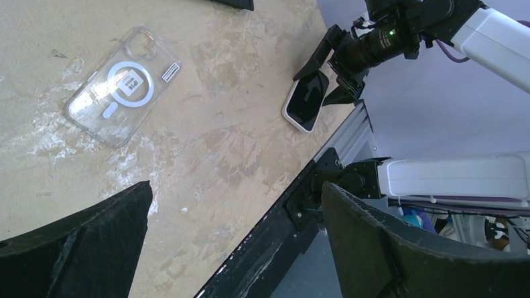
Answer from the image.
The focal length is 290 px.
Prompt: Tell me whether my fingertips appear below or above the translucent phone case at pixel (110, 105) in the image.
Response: Below

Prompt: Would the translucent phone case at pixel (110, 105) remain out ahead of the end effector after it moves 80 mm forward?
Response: Yep

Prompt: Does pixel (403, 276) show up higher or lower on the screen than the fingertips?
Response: Lower

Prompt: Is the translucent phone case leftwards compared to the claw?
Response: Yep

